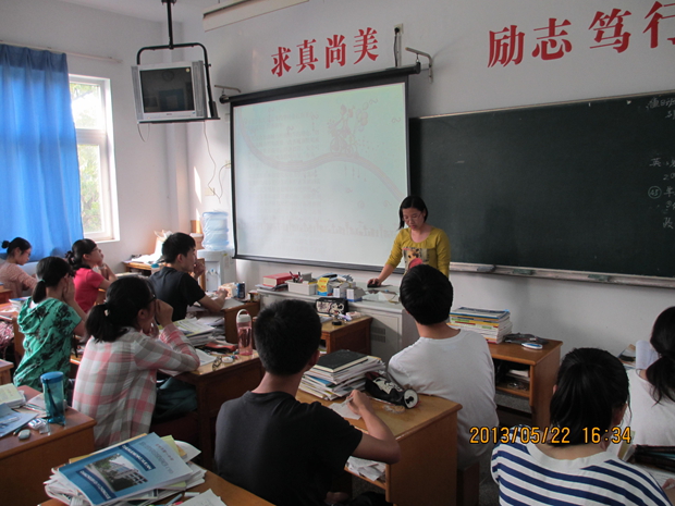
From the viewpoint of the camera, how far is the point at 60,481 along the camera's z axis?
1.39m

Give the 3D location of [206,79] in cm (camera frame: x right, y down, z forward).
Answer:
(-129, -171, 503)

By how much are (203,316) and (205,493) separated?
260 centimetres

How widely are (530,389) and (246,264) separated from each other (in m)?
3.67

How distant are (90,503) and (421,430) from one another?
101 cm

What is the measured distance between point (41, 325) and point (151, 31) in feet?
15.2

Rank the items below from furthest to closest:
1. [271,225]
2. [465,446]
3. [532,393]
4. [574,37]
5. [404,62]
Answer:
[271,225]
[404,62]
[574,37]
[532,393]
[465,446]

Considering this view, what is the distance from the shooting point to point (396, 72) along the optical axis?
159 inches

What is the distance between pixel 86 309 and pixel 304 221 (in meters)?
2.08

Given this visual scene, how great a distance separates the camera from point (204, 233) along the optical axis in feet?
19.5

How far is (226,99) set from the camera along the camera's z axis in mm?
5438

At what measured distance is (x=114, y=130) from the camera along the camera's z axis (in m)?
5.72

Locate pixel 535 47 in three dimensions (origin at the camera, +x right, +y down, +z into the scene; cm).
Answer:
(136, -142, 352)

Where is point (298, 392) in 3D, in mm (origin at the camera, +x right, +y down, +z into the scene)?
(-153, 551, 2016)

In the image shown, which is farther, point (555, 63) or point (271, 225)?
point (271, 225)

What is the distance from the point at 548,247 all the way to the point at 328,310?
1.63m

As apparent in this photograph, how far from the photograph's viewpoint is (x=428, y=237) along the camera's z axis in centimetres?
366

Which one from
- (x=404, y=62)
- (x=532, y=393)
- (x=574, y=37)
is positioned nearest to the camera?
(x=532, y=393)

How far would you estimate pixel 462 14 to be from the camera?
383cm

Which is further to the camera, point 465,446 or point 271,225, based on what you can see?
point 271,225

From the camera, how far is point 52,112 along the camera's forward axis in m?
5.18

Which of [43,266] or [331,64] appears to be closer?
[43,266]

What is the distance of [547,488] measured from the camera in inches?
47.2
